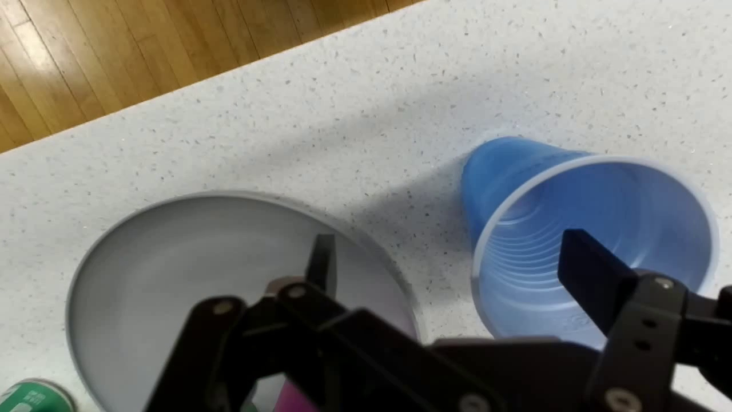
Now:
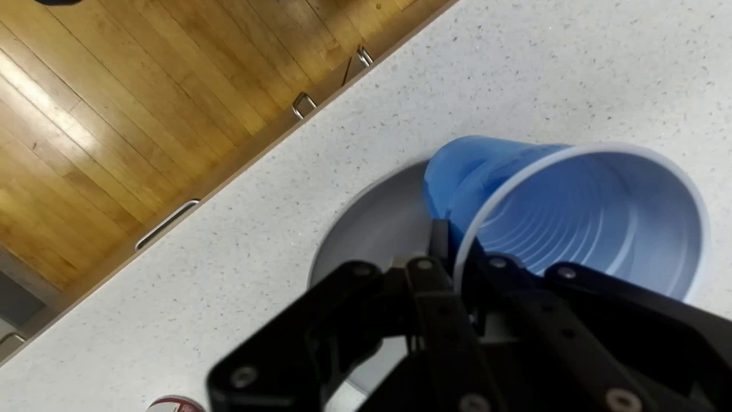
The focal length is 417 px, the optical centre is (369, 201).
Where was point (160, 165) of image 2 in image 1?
[91, 113]
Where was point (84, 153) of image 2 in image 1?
[14, 74]
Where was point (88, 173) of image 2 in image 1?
[11, 95]
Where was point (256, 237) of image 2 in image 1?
[35, 213]
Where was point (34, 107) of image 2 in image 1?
out of view
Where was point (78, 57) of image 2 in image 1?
out of view
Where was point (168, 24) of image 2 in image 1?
out of view
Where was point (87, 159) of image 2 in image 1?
[14, 81]
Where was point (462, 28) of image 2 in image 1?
[295, 74]
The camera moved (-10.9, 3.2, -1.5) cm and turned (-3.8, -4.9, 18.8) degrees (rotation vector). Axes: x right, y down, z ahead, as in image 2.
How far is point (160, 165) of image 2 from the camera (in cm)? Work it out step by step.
Same point in image 1: (91, 113)
Lens distortion: small
With the camera's turn undone = (91, 113) rotated by (3.8, 4.9, -18.8) degrees = (120, 175)
Parallax in x = 120 - 160 = -40 px
Pixels from centre = 120 - 369 = -249 px
Depth = (focal length · move right - pixels from centre · move ahead) / parallax = (417 · (-10.9) - (-249) · (-1.5)) / (-40) = (-4545.3 - 373.5) / (-40) = -4918.8 / (-40) = 123.0 cm
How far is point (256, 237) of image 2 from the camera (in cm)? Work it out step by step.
Same point in image 1: (35, 213)
Lens distortion: small
With the camera's turn undone = (35, 213) rotated by (3.8, 4.9, -18.8) degrees = (107, 280)
Parallax in x = 107 - 256 = -149 px
Pixels from centre = 107 - 369 = -262 px
Depth = (focal length · move right - pixels from centre · move ahead) / parallax = (417 · (-10.9) - (-262) · (-1.5)) / (-149) = (-4545.3 - 393) / (-149) = -4938.3 / (-149) = 33.1 cm
